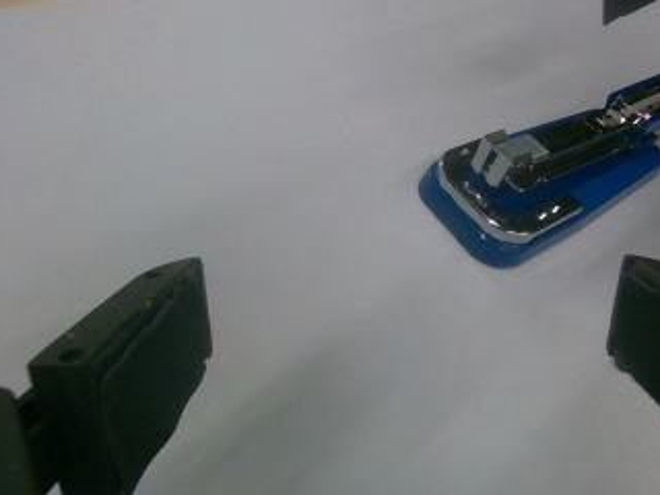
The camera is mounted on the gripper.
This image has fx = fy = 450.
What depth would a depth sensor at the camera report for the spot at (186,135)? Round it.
21 centimetres
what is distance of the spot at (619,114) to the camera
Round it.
20 centimetres
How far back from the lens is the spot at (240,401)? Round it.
14 centimetres
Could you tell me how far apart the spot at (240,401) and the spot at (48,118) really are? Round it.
16 centimetres
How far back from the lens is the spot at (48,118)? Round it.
20 centimetres
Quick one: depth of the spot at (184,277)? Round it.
9 centimetres
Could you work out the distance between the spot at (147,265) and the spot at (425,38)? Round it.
23 centimetres
